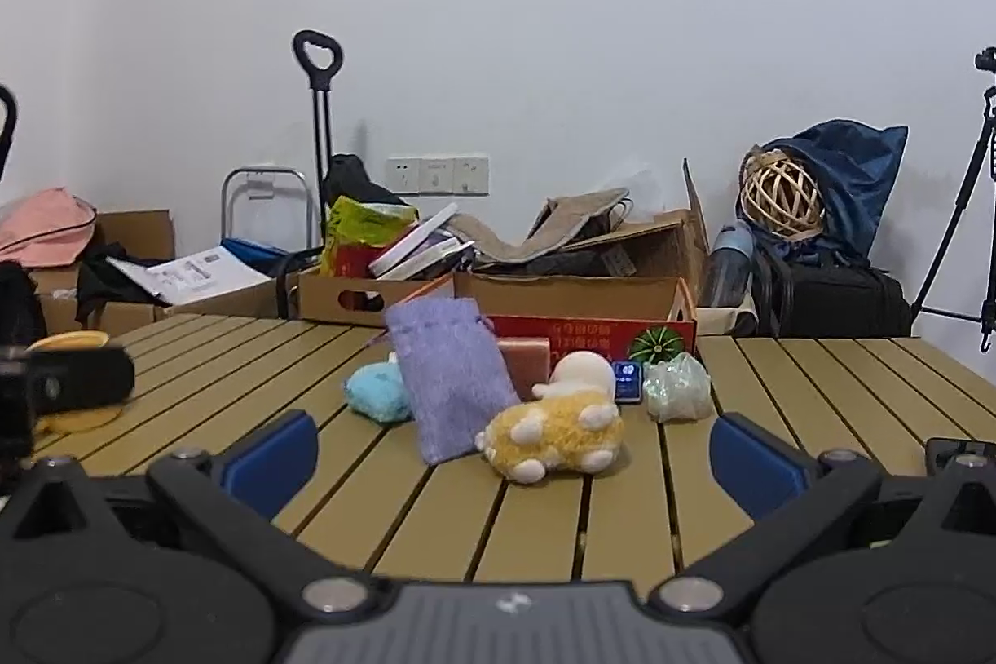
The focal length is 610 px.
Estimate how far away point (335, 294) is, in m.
0.861
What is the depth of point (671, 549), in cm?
33.7
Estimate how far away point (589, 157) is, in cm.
136.4
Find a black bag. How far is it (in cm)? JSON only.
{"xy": [787, 302], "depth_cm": 77.1}
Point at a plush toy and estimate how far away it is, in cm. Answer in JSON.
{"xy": [575, 431], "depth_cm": 42.5}
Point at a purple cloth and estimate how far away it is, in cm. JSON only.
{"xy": [447, 353], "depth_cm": 49.4}
